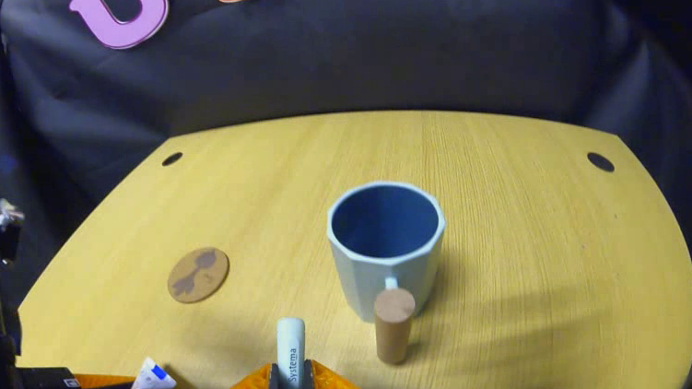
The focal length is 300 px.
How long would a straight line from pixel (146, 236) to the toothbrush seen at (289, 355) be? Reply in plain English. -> I'd say 37.7 centimetres.
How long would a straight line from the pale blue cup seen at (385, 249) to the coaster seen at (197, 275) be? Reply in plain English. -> I'd say 21.0 centimetres.
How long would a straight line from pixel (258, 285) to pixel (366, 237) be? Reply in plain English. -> I'd say 12.7 centimetres.
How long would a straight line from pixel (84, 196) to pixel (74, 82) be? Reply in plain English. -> I'd say 41.5 centimetres.
